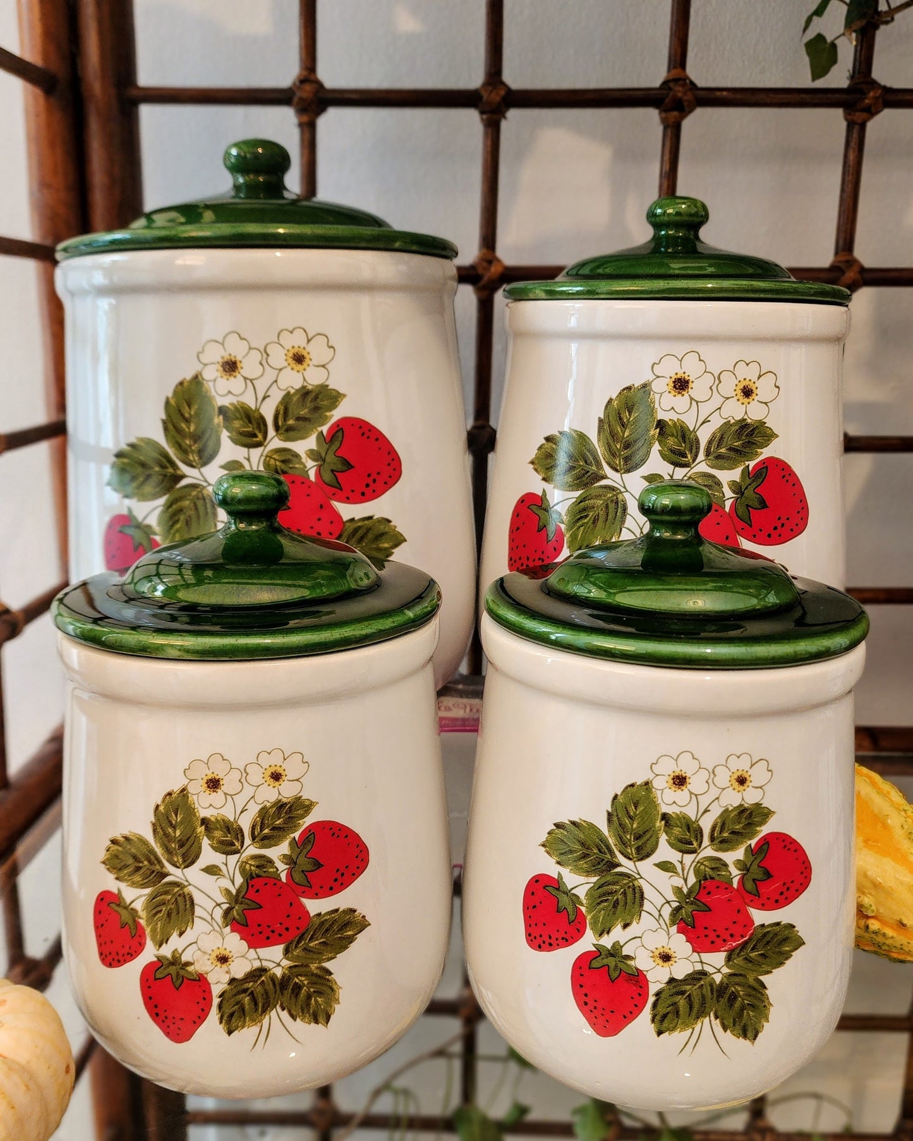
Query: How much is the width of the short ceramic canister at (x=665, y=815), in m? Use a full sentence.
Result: The breadth of the short ceramic canister at (x=665, y=815) is about 0.114 m.
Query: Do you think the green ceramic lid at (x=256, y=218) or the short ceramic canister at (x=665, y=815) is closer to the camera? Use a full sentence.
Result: In the depth comparison of the green ceramic lid at (x=256, y=218) and the short ceramic canister at (x=665, y=815), the closer one is the short ceramic canister.
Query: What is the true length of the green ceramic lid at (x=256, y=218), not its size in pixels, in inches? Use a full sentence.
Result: At full length, the green ceramic lid at (x=256, y=218) measures close to 5.5 in.
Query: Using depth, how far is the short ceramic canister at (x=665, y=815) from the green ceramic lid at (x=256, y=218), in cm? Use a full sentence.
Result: The segment joining the short ceramic canister at (x=665, y=815) and the green ceramic lid at (x=256, y=218) has a length of 24.9 cm.
